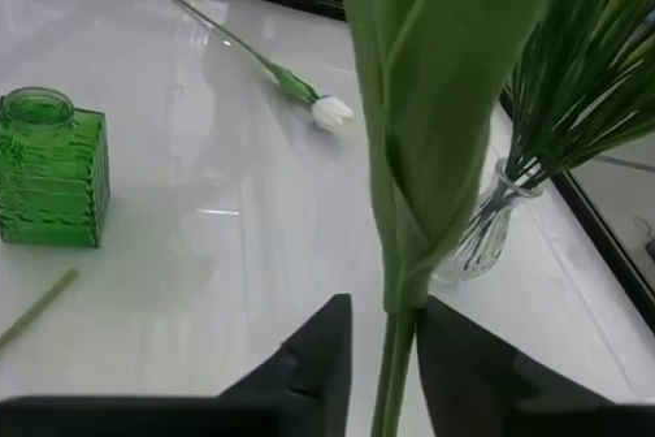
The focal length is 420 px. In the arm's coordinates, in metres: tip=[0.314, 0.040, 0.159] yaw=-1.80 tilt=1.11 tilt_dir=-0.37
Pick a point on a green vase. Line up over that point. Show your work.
Green vase: at (39, 156)
Where the gripper would land: (387, 307)
Offset right in the picture ≈ -0.152 m
Offset up in the picture ≈ 0.113 m
Picture right, in the arm's axes = (cos(yaw), sin(yaw)) = (cos(-1.80), sin(-1.80)) = (-0.227, -0.974)
Picture up, in the arm's axes = (-sin(yaw), cos(yaw)) = (0.974, -0.227)
Move = offset right × picture right + offset up × picture up = -0.152 × (-0.227, -0.974) + 0.113 × (0.974, -0.227) = (0.145, 0.122) m
Target = tip + move = (0.314, 0.040) + (0.145, 0.122) = (0.459, 0.162) m
Length of the move = √(0.145² + 0.122²) = 0.189 m
Already lined up (within 0.02 m)? 0.189 ≥ 0.02, so no
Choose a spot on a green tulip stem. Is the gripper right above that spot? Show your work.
Green tulip stem: at (63, 284)
Where the gripper would land: (387, 307)
Offset right in the picture ≈ -0.143 m
Offset up in the picture ≈ 0.084 m
Picture right, in the arm's axes = (cos(yaw), sin(yaw)) = (cos(-1.80), sin(-1.80)) = (-0.227, -0.974)
Picture up, in the arm's axes = (-sin(yaw), cos(yaw)) = (0.974, -0.227)
Move = offset right × picture right + offset up × picture up = -0.143 × (-0.227, -0.974) + 0.084 × (0.974, -0.227) = (0.114, 0.120) m
Target = tip + move = (0.314, 0.040) + (0.114, 0.120) = (0.428, 0.160) m
Length of the move = √(0.114² + 0.120²) = 0.166 m
Lined up (within 0.02 m)? 0.166 ≥ 0.02, so no
